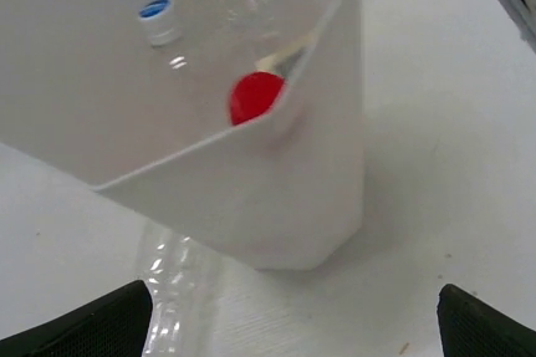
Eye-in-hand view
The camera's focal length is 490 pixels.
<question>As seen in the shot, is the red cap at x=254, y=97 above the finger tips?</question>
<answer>Yep.</answer>
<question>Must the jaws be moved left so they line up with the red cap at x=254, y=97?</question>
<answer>yep</answer>
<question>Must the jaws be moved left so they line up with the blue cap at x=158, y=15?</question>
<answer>yep</answer>
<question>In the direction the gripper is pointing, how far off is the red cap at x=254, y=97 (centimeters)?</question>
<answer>I'd say 11.5cm.</answer>
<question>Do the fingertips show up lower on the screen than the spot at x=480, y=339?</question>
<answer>Nope.</answer>
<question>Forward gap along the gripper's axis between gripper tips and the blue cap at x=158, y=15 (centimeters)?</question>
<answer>Looks like 26.3cm.</answer>
